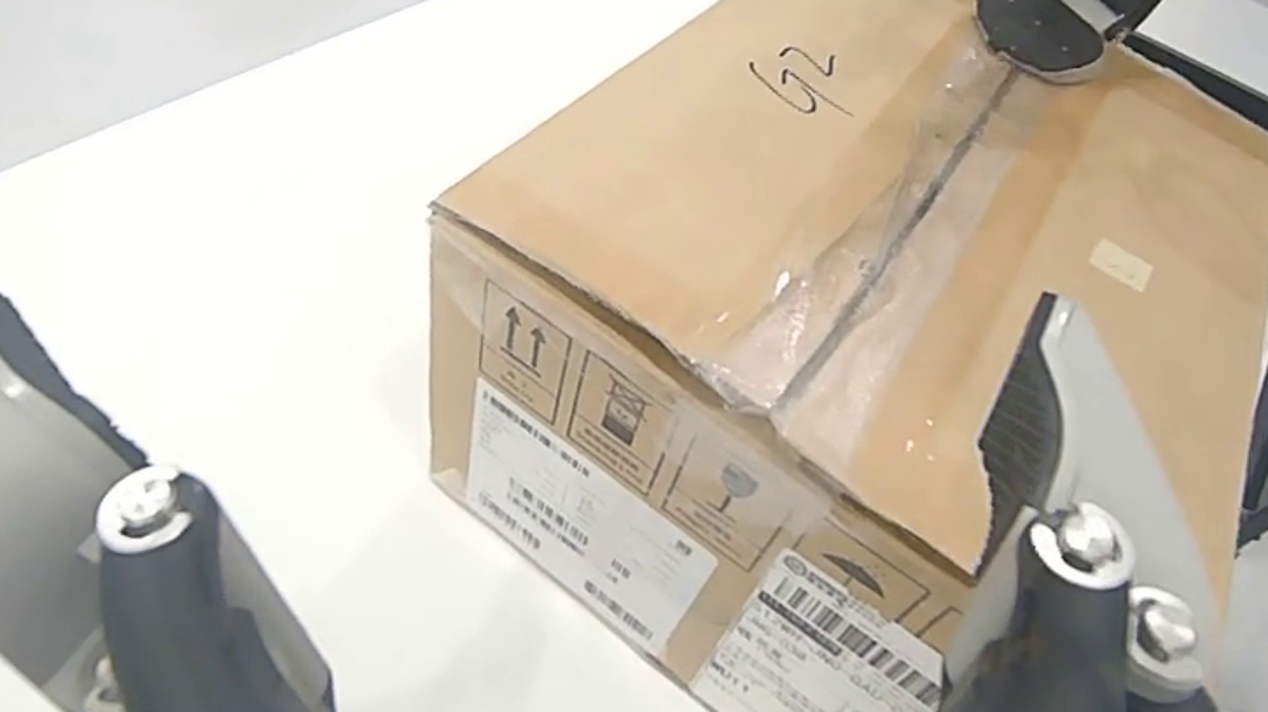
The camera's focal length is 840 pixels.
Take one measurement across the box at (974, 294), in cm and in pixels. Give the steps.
Real span ≈ 36.0 cm
Opposite edges: (562, 579), (1234, 116)
Apparent span = √((1234 − 562)² + (579 − 116)²) = 816 px
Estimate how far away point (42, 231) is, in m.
0.424
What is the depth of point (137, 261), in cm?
42.2
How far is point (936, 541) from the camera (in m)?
0.204
